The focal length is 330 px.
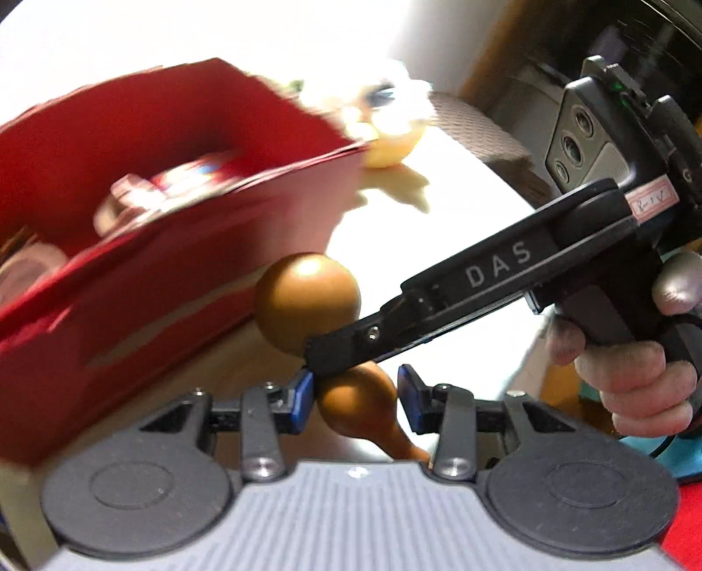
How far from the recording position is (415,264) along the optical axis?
331mm

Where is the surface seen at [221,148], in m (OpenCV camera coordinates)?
(-0.136, -0.140, 0.275)

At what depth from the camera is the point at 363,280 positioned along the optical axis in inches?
11.61

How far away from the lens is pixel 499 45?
1.101m

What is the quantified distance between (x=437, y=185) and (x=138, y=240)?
0.411 m

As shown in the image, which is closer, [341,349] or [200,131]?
[341,349]

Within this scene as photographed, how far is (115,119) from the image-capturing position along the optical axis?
19.2cm

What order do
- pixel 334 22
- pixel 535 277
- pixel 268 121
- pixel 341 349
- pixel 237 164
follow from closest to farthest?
pixel 535 277 → pixel 341 349 → pixel 268 121 → pixel 237 164 → pixel 334 22

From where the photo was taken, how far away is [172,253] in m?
0.131

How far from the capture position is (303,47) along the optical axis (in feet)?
2.220

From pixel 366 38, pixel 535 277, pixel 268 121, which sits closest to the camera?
pixel 535 277

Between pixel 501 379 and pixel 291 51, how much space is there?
2.830 ft

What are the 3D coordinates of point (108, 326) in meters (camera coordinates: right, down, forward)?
(-0.123, 0.016, 0.123)

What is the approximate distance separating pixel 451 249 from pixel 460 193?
137mm

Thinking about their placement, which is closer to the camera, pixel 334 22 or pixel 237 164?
pixel 237 164

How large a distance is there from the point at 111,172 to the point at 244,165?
0.446 feet

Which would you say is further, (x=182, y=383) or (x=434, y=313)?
(x=182, y=383)

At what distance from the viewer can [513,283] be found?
85mm

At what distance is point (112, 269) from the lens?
0.106 meters

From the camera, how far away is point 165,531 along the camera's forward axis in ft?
0.104

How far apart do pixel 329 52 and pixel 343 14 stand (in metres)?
0.127

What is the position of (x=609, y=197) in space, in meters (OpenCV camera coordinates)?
(0.075, -0.029, 0.074)

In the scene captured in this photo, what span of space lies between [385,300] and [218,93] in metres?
0.255
